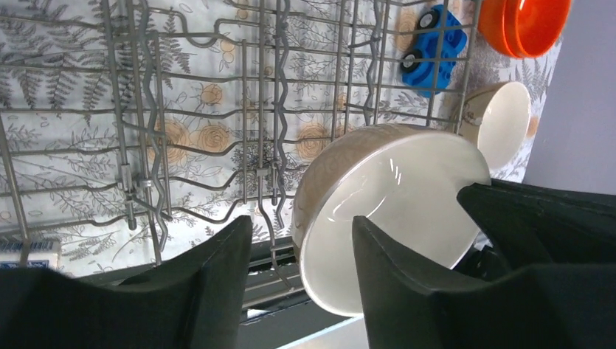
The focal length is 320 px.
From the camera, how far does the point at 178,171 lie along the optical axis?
0.924ft

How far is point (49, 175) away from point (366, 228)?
0.243m

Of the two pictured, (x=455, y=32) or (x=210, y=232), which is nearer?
(x=210, y=232)

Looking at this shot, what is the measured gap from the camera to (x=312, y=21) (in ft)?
1.002

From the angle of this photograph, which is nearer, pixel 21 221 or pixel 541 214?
pixel 541 214

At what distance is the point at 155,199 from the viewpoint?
0.278m

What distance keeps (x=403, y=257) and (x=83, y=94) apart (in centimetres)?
25.3

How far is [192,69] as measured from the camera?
264 millimetres

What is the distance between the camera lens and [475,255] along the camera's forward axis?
455mm

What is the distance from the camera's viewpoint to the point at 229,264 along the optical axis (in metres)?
0.112

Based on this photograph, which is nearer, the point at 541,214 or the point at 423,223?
the point at 541,214

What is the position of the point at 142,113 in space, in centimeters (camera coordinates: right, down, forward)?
(-13.1, -4.8, 25.0)

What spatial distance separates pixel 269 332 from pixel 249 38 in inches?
13.08

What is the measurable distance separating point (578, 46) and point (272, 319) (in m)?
0.700

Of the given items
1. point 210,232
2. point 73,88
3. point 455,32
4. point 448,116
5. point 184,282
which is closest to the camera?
point 184,282

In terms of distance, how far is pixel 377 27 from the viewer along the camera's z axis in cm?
34.4

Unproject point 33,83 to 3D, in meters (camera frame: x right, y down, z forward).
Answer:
(-0.189, -0.062, 0.217)

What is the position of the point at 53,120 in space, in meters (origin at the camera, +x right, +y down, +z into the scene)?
(-0.184, -0.039, 0.228)

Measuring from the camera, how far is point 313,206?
5.40 inches

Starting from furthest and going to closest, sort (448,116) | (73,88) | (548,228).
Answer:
(448,116), (73,88), (548,228)

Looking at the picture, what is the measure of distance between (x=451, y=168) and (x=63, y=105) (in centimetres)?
26.6

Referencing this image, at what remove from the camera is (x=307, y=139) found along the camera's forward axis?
334 mm

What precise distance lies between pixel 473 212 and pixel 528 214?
0.029 metres
